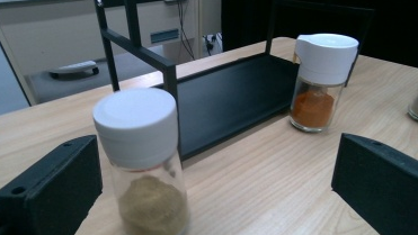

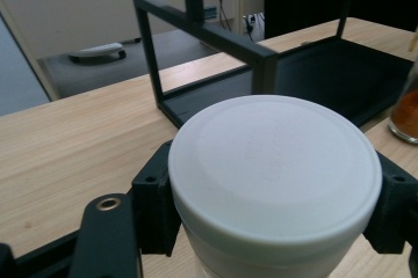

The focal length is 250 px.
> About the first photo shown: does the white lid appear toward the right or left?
left
